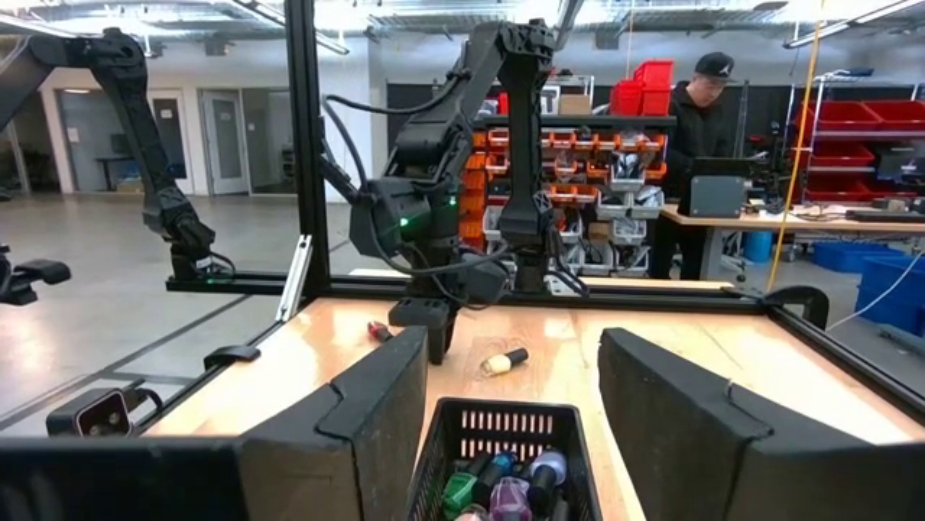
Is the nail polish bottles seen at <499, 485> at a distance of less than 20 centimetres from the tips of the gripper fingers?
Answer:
No
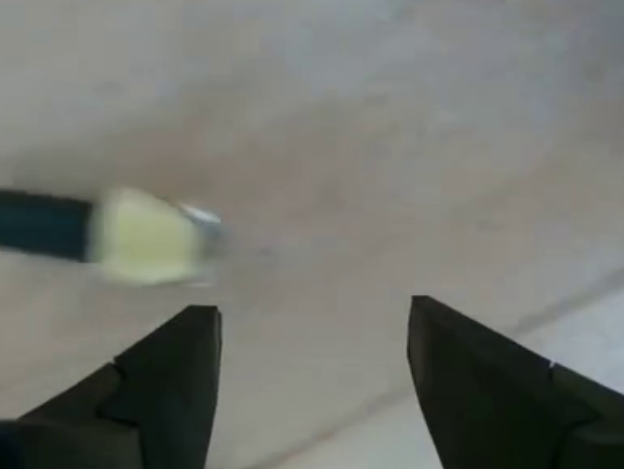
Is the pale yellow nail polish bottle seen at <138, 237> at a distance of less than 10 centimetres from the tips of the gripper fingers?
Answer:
Yes
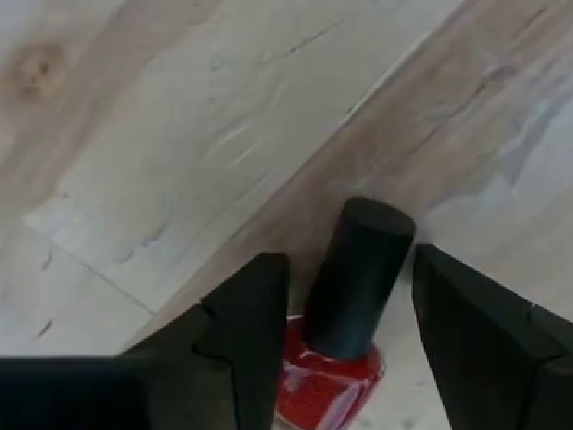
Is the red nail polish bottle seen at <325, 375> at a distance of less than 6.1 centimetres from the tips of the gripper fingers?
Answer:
Yes
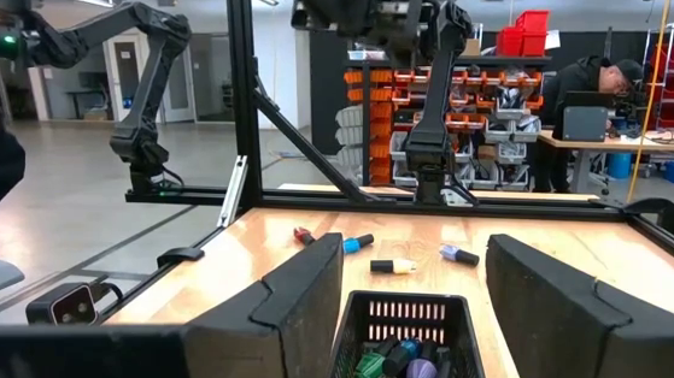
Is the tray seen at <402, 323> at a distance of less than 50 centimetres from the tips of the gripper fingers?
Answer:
Yes
